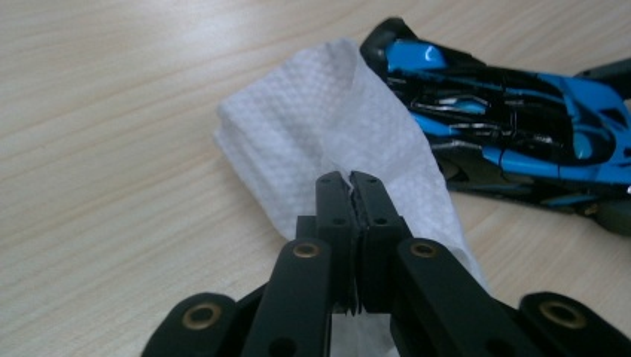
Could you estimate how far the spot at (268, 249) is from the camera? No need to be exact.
It's 13 centimeters away.
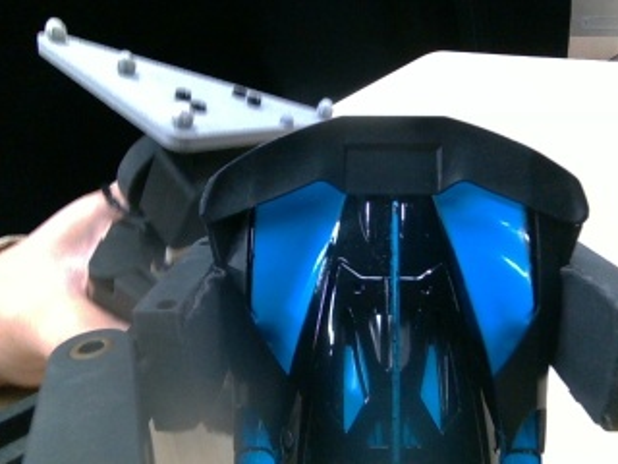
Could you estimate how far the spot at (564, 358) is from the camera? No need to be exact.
It's 7 centimeters away.
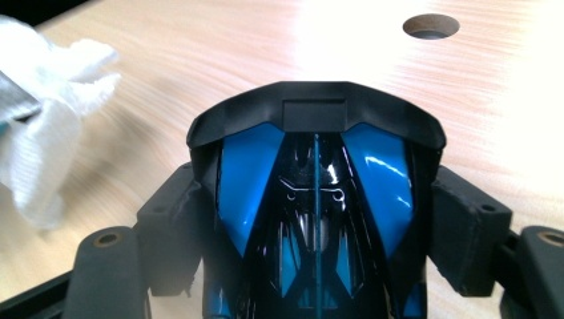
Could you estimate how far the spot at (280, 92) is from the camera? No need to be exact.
It's 8 centimeters away.
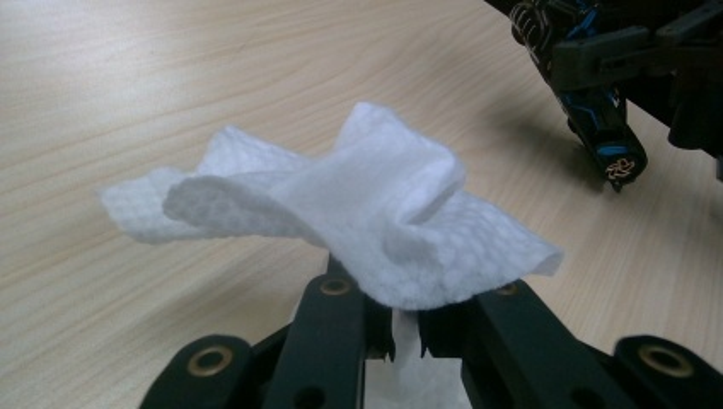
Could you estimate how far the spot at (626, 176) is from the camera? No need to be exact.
It's 25 centimeters away.
